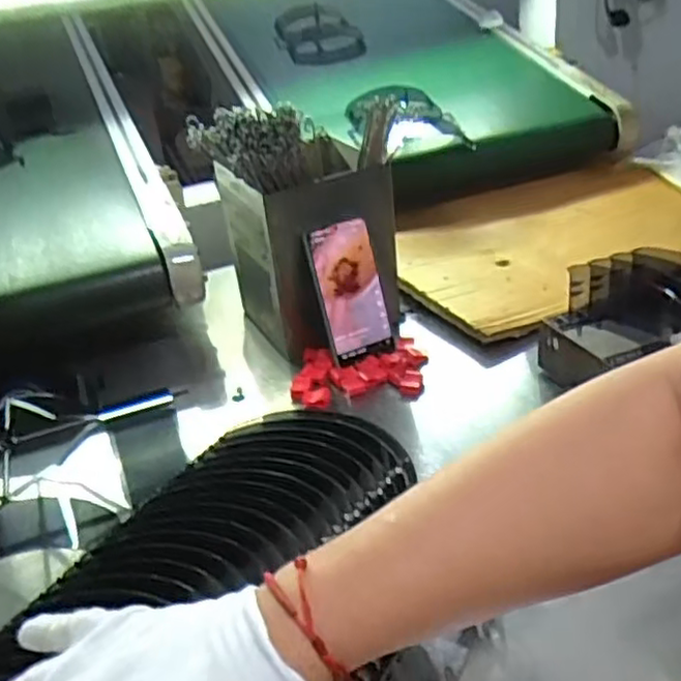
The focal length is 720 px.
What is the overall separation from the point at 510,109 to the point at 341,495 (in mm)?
904

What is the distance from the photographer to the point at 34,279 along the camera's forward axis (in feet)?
2.64

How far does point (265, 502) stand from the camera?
544mm

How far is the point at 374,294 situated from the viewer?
79.0 cm

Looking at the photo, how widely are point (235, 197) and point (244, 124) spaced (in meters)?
0.25

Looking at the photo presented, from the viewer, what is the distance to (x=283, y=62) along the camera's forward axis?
4.413 feet

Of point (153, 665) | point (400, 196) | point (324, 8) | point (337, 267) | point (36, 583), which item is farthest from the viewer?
point (324, 8)

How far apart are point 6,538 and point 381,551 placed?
1.518 ft

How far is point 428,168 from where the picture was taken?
3.630 ft

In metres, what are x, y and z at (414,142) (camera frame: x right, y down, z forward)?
(0.108, -0.290, 1.054)

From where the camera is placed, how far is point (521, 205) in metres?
1.18

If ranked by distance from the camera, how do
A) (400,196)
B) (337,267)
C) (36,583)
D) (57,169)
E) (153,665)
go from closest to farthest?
(153,665) < (36,583) < (337,267) < (57,169) < (400,196)

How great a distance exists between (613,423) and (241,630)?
0.611 ft

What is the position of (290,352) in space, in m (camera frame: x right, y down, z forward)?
(-0.058, 0.014, 0.826)

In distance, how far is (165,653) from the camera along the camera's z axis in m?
0.31

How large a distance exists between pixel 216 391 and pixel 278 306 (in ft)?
0.39

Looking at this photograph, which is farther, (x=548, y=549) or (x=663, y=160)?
(x=663, y=160)

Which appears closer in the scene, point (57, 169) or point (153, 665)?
point (153, 665)

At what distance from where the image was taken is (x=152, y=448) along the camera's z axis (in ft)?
2.31

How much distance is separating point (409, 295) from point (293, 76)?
652mm

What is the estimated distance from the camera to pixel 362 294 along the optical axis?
78.5 centimetres

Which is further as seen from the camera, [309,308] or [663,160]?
[663,160]

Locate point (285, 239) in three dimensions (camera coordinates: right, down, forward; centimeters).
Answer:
(-5.8, -10.6, 75.8)
